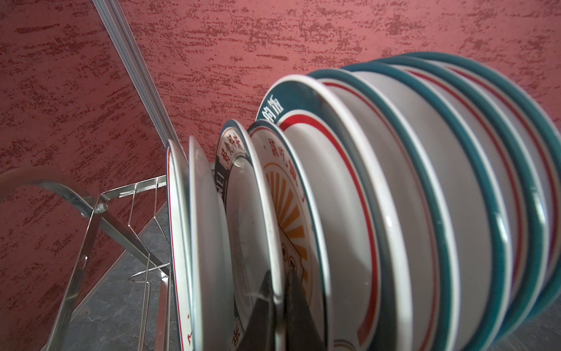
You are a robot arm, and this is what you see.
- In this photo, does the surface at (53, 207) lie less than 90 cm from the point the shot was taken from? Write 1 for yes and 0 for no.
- 1
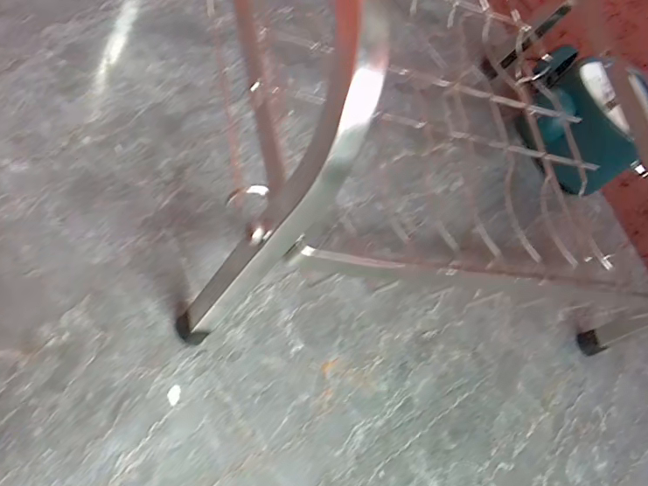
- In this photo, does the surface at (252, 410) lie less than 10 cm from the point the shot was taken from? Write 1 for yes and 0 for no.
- 0
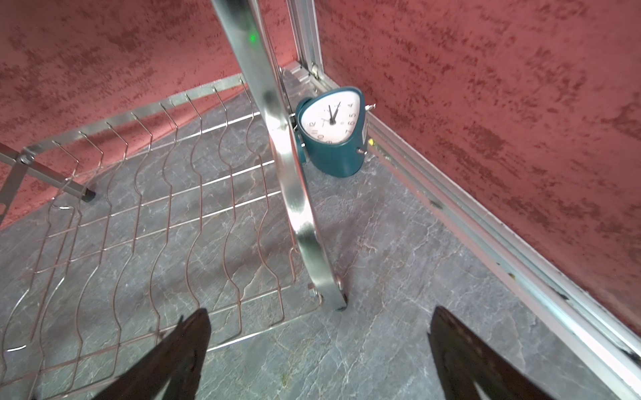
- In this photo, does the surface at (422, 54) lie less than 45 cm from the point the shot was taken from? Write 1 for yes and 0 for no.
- 1
